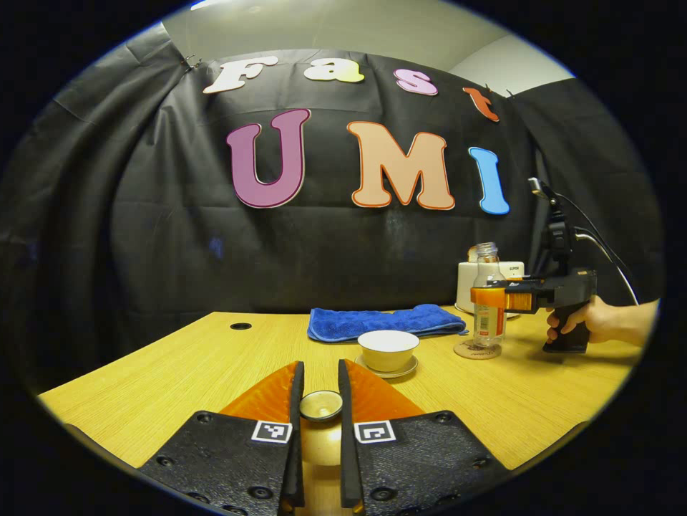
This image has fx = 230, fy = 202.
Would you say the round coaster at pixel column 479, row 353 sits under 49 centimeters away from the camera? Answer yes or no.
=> yes
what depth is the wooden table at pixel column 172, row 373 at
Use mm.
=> roughly 209 millimeters
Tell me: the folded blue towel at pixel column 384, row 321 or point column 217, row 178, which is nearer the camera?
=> the folded blue towel at pixel column 384, row 321
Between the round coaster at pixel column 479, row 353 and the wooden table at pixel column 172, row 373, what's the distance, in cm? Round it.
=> roughly 47 centimeters
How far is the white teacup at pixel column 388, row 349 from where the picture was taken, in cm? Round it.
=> roughly 27 centimeters
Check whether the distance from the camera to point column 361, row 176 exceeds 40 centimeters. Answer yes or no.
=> yes
